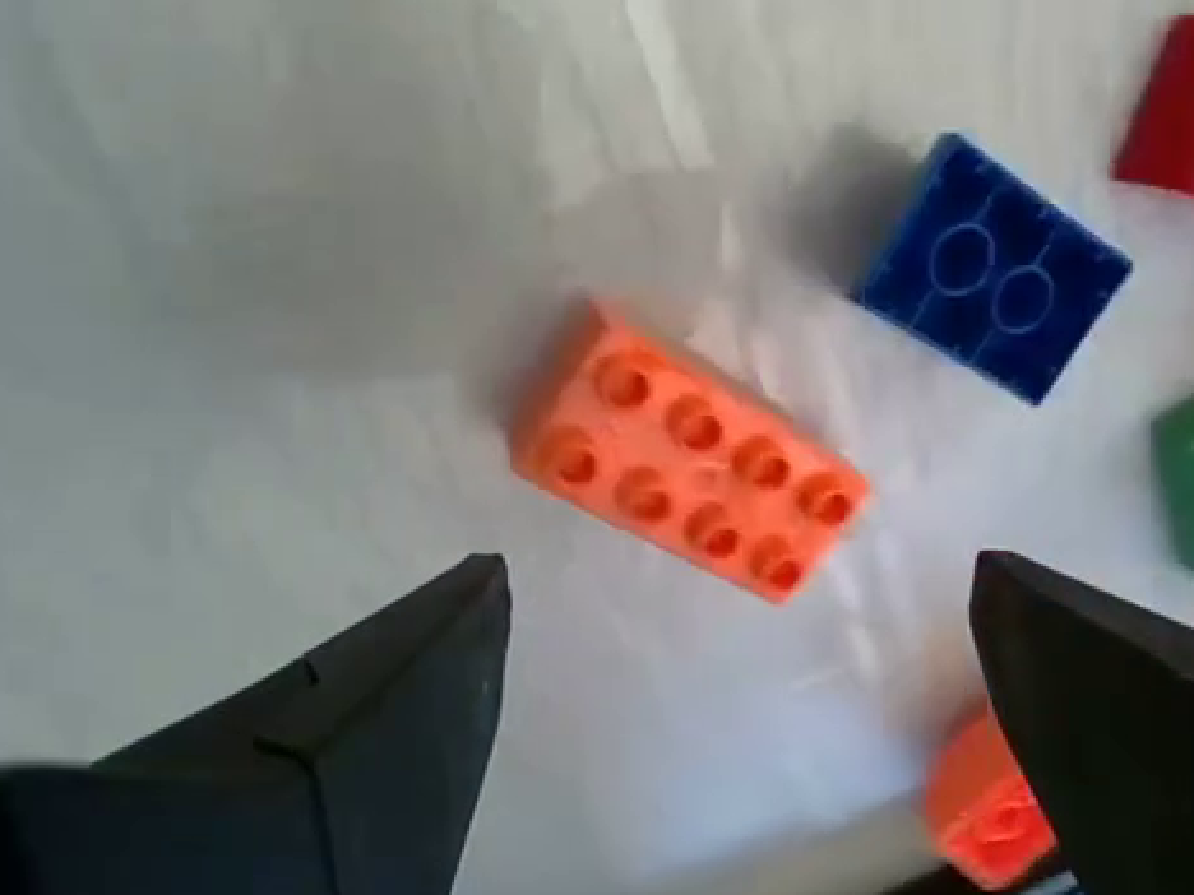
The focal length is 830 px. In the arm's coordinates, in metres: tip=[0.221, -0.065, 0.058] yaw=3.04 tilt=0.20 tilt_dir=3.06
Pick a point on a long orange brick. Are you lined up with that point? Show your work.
Long orange brick: pixel (690, 480)
Where the gripper would land: (663, 472)
Gap right in the image ≈ 0.005 m
Gap up in the image ≈ -0.002 m
Image right, in the arm's axes = (cos(yaw), sin(yaw)) = (cos(3.04), sin(3.04)) = (-0.995, 0.101)
Image up, in the arm's axes = (-sin(yaw), cos(yaw)) = (-0.101, -0.995)
Move = gap right × image right + gap up × image up = 0.005 × (-0.995, 0.101) + (-0.002) × (-0.101, -0.995) = (-0.005, 0.002) m
Target = tip + move = (0.221, -0.065) + (-0.005, 0.002) = (0.216, -0.063) m
Length of the move = √((-0.005)² + 0.002²) = 0.005 m
Lined up (within 0.02 m)? 0.005 < 0.02, so yes
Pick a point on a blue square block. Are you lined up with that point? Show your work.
Blue square block: pixel (993, 269)
Where the gripper would land: (663, 472)
Gap right in the image ≈ 0.061 m
Gap up in the image ≈ 0.034 m
Image right, in the arm's axes = (cos(yaw), sin(yaw)) = (cos(3.04), sin(3.04)) = (-0.995, 0.101)
Image up, in the arm's axes = (-sin(yaw), cos(yaw)) = (-0.101, -0.995)
Move = gap right × image right + gap up × image up = 0.061 × (-0.995, 0.101) + 0.034 × (-0.101, -0.995) = (-0.064, -0.028) m
Target = tip + move = (0.221, -0.065) + (-0.064, -0.028) = (0.157, -0.093) m
Length of the move = √((-0.064)² + (-0.028)²) = 0.070 m
Lined up (within 0.02 m)? 0.070 ≥ 0.02, so no
